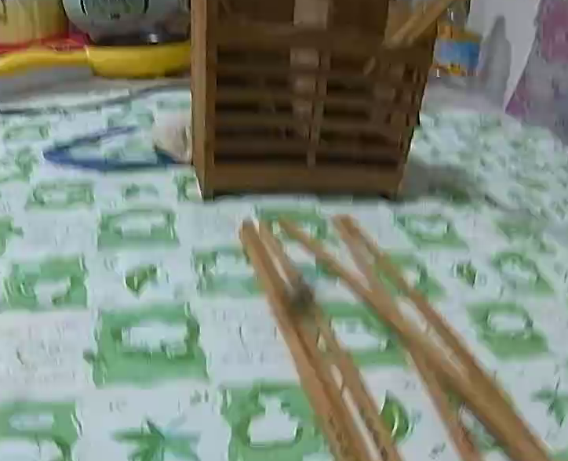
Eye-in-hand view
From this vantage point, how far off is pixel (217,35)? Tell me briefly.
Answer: It's roughly 256 millimetres from the lens.
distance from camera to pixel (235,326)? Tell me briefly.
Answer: 208 millimetres.
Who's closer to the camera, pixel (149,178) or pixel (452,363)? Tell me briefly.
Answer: That's pixel (452,363).
